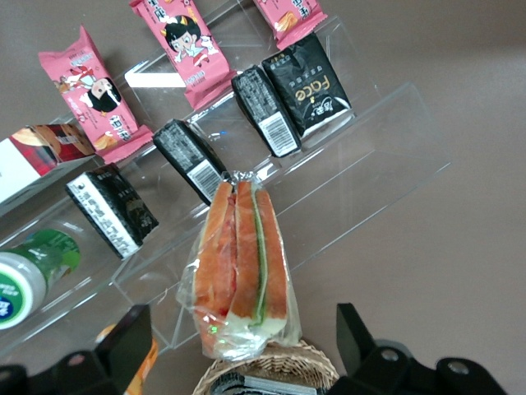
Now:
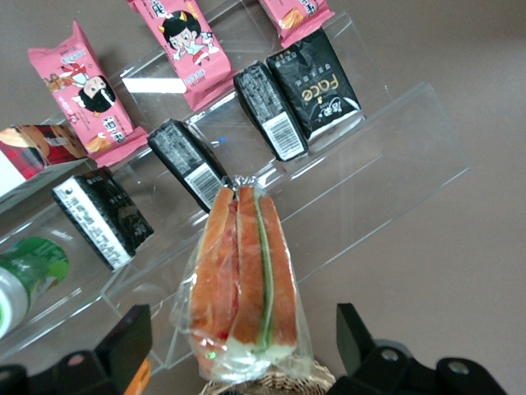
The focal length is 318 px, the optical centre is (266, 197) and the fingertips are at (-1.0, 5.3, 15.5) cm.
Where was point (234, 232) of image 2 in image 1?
[233, 222]
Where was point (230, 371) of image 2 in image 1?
[230, 347]
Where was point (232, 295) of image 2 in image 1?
[230, 277]
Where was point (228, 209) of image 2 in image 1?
[227, 202]
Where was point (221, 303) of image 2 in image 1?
[221, 283]
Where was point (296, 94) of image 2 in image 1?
[290, 94]
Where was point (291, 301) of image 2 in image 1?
[282, 281]
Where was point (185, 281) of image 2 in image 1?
[189, 265]
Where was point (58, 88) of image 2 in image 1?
[67, 89]
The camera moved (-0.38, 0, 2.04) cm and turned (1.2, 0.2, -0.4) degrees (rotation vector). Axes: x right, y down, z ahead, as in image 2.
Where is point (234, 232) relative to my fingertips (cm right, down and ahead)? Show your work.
In image 1: (233, 222)
Lens distortion: small
With the camera's turn undone = (233, 222) rotated by (-1.2, -0.2, 0.4) degrees = (232, 228)
Parallax in y = 228 − 232 = -4 px, too small to triangulate
Depth ≈ 18.9 cm
Right of the camera = (x − centre x) × depth ÷ focal length = (234 − 266) × 18.9 ÷ 318 = -1.9 cm
Down from the camera = (y − centre y) × depth ÷ focal length = (232 − 197) × 18.9 ÷ 318 = 2.1 cm
From the fingertips = (right, down, depth) − fingertips = (-1.9, 2.1, 18.9) − (-1.0, 5.3, 15.5) = (-0.9, -3.2, 3.4) cm
Between the fingers? no
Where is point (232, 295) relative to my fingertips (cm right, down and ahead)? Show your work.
In image 1: (230, 277)
Lens distortion: small, but the parallax is too slight for a reliable depth
Depth ≈ 14.6 cm
Right of the camera = (x − centre x) × depth ÷ focal length = (232 − 266) × 14.6 ÷ 318 = -1.6 cm
Down from the camera = (y − centre y) × depth ÷ focal length = (295 − 197) × 14.6 ÷ 318 = 4.5 cm
From the fingertips = (right, down, depth) − fingertips = (-1.6, 4.5, 14.6) − (-1.0, 5.3, 15.5) = (-0.6, -0.8, -0.9) cm
Between the fingers? yes
